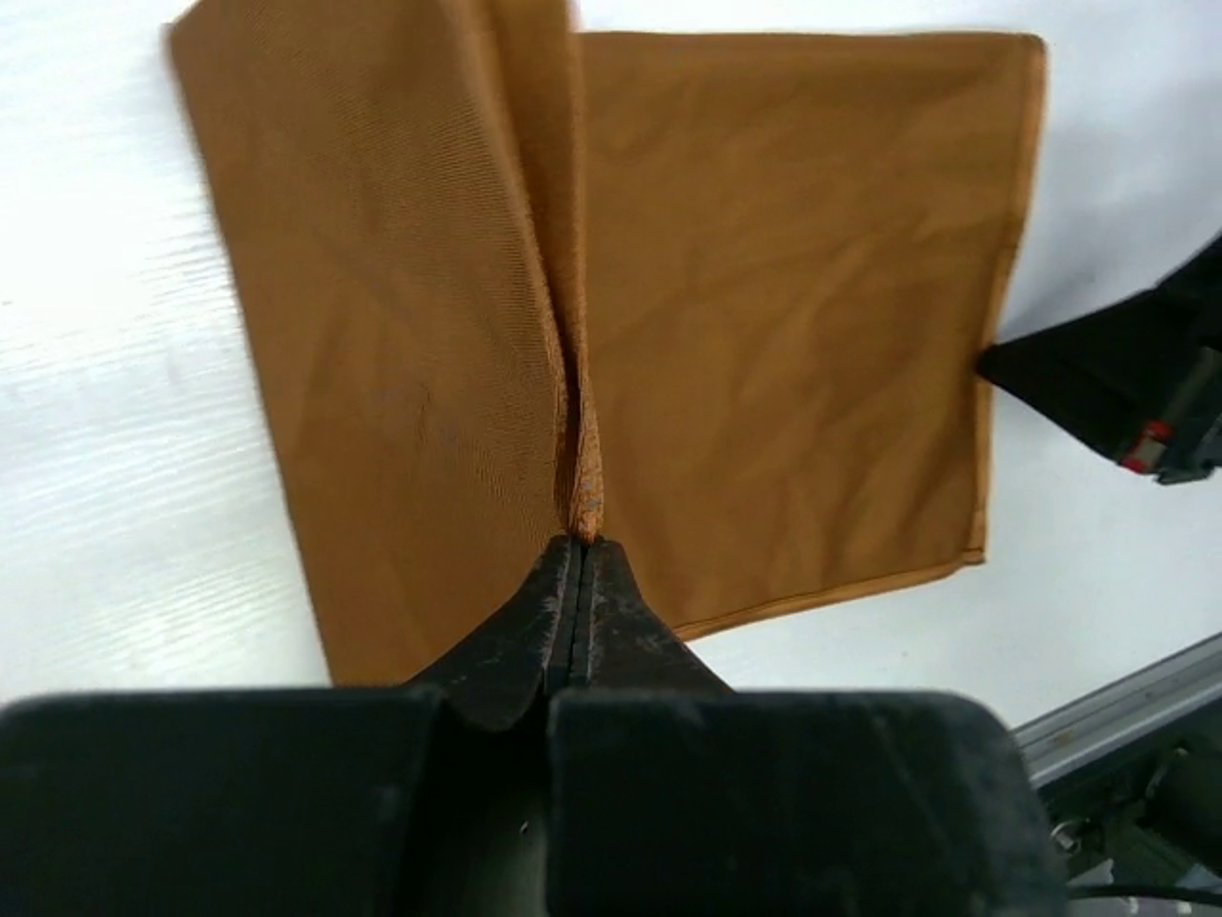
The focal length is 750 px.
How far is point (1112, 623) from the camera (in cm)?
42.0
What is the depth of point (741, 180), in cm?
28.8
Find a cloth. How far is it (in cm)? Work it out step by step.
Location: (837, 228)
Endpoints: (251, 341), (986, 341)
Size in pixels = 986 - 251 = 735 px
True size ≈ 30.5 cm
Depth = focal length × true size / size in pixels = 750 × 30.5 / 735 = 31.1 cm
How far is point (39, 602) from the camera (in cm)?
25.5
